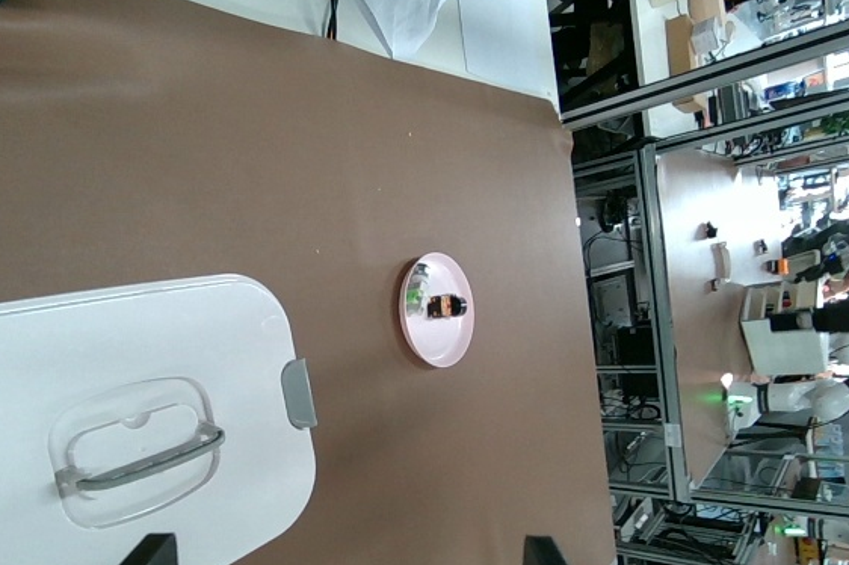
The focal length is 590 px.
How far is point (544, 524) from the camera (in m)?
1.20
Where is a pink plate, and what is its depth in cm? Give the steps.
Position in the image: (440, 340)
Endpoints: (436, 253), (436, 366)
Apparent span = 366 − 253 = 113 px
Actual span ≈ 18.3 cm
Distance = focal length × actual span ÷ apparent span = 590 × 18.3 ÷ 113 = 95.5 cm
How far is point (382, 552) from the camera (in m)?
0.84
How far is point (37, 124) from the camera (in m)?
0.53
